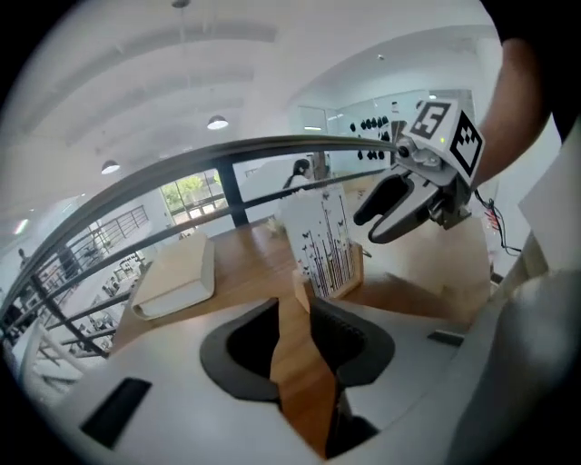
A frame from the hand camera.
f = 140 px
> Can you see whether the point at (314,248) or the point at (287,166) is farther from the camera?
Looking at the point at (314,248) and the point at (287,166), the one further back is the point at (287,166).
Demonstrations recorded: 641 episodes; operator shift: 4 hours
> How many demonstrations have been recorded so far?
So far, 641 episodes have been recorded.
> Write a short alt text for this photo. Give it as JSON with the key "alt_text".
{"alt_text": "Wide-angle view from a gripper over a wooden table beside a dark railing, with a second handheld gripper reaching in from the right"}
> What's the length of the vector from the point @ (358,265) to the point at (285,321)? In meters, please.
The real-world distance between the point @ (358,265) and the point at (285,321) is approximately 0.12 meters.
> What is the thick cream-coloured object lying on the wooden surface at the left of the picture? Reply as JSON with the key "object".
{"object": "book"}
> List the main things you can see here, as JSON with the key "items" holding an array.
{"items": ["black gripper fingers", "second gripper with black-and-white markers", "person's arm", "thick cream book", "white item with a dark plant-like pattern", "wooden table", "dark railing", "ceiling lamps", "window"]}
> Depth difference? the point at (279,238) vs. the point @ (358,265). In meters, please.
The depth gap between the point @ (358,265) and the farther point at (279,238) is 0.18 meters.
